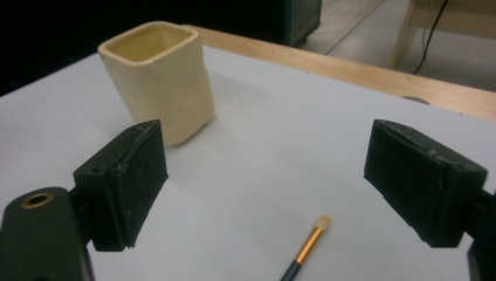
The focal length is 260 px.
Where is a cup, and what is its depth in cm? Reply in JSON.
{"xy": [153, 96], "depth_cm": 24.4}
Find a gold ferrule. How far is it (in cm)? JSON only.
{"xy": [312, 238], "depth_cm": 20.6}
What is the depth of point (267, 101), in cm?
35.2
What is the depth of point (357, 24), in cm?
220.9
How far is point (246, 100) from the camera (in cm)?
35.9
